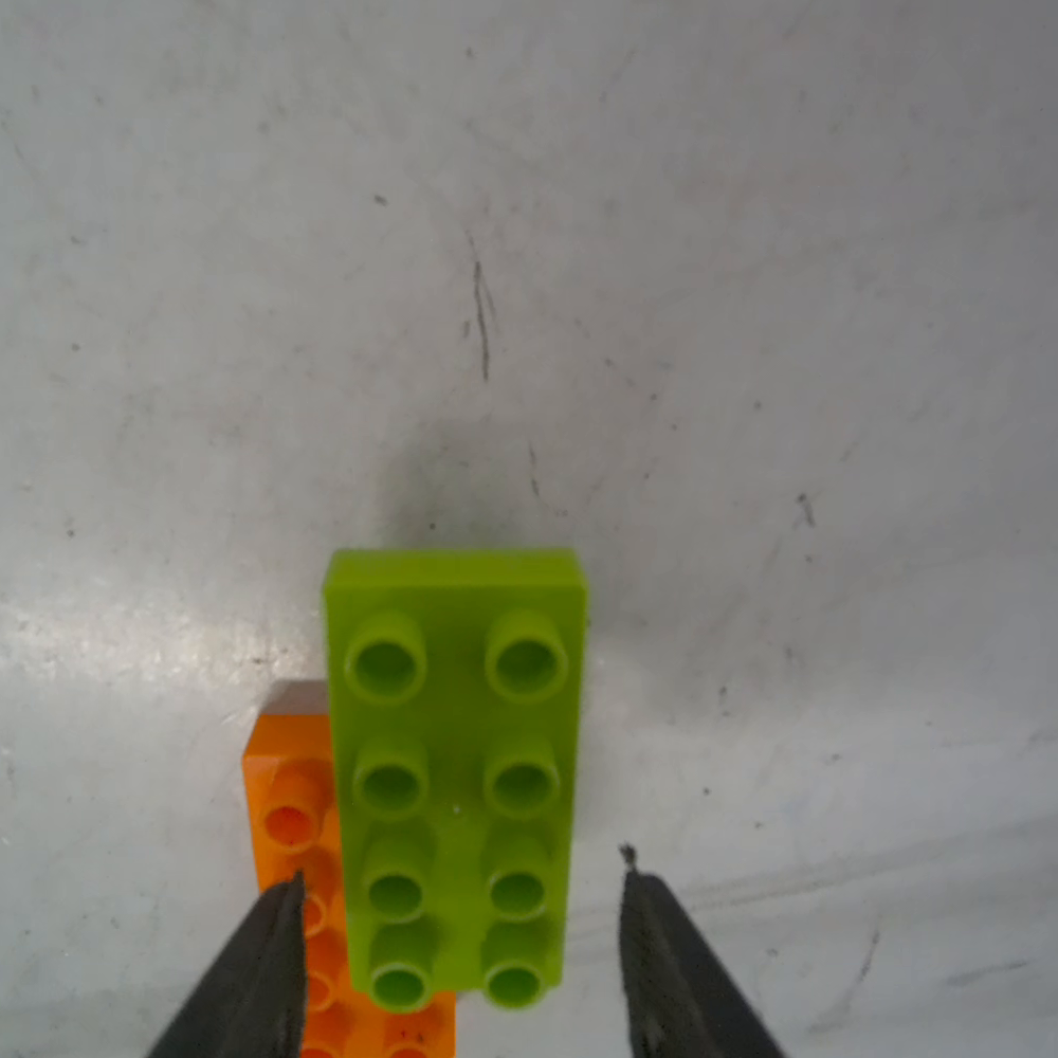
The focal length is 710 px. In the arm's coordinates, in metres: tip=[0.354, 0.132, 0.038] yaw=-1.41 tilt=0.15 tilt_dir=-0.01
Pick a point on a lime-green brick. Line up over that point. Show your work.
Lime-green brick: pixel (455, 762)
Going straight down, the gripper lands at: (473, 901)
Gap right in the picture ≈ -0.003 m
Gap up in the picture ≈ 0.022 m
Picture right, in the arm's axes = (cos(yaw), sin(yaw)) = (cos(-1.41), sin(-1.41)) = (0.160, -0.987)
Picture up, in the arm's axes = (-sin(yaw), cos(yaw)) = (0.987, 0.160)
Move = gap right × picture right + gap up × picture up = -0.003 × (0.160, -0.987) + 0.022 × (0.987, 0.160) = (0.021, 0.006) m
Goal = tip + move = (0.354, 0.132) + (0.021, 0.006) = (0.375, 0.138) m
Length of the move = √(0.021² + 0.006²) = 0.022 m
Lined up to begin with (within 0.02 m)? 0.022 ≥ 0.02, so no
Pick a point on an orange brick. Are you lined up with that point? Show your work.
Orange brick: pixel (289, 816)
Going straight down, the gripper lands at: (473, 901)
Gap right in the picture ≈ -0.027 m
Gap up in the picture ≈ 0.005 m
Picture right, in the arm's axes = (cos(yaw), sin(yaw)) = (cos(-1.41), sin(-1.41)) = (0.160, -0.987)
Picture up, in the arm's axes = (-sin(yaw), cos(yaw)) = (0.987, 0.160)
Move = gap right × picture right + gap up × picture up = -0.027 × (0.160, -0.987) + 0.005 × (0.987, 0.160) = (0.001, 0.027) m
Goal = tip + move = (0.354, 0.132) + (0.001, 0.027) = (0.355, 0.159) m
Length of the move = √(0.001² + 0.027²) = 0.027 m
Lined up (within 0.02 m)? 0.027 ≥ 0.02, so no
